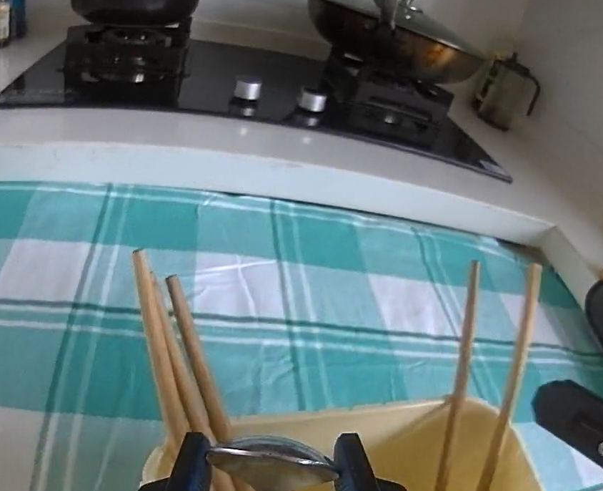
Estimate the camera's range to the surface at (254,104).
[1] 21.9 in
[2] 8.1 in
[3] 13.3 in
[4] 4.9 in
[1]
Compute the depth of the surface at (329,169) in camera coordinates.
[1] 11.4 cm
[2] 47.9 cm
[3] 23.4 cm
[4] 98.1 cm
[2]
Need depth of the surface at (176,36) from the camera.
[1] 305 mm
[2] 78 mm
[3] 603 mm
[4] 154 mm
[3]
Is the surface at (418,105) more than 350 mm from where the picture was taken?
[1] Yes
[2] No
[1]
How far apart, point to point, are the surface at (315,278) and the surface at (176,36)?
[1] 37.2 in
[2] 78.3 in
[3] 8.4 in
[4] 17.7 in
[4]
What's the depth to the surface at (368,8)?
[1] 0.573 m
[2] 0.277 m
[1]
